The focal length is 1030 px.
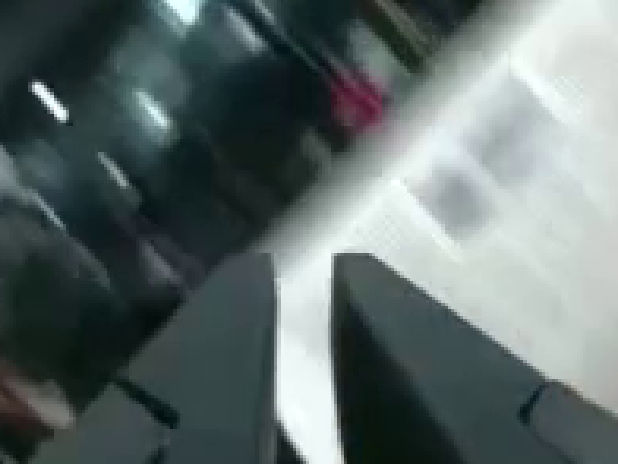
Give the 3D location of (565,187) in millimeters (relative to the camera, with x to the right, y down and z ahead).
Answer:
(125, -23, 513)

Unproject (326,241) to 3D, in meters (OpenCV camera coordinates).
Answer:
(0.007, 0.004, 0.496)

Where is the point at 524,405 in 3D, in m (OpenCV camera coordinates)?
(0.015, 0.012, 0.075)

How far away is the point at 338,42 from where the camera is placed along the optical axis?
12.789ft

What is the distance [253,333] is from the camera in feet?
0.281

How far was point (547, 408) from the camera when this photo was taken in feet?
0.244

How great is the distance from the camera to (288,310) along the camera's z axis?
0.486m

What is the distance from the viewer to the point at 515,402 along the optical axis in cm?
7.5

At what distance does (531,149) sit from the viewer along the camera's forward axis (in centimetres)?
51.2

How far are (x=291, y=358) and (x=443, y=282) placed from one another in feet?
0.270

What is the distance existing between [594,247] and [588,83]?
81 millimetres

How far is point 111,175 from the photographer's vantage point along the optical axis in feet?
12.136

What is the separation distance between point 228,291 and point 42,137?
3723 millimetres

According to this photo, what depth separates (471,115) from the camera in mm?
511

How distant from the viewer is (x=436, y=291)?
50.2 centimetres
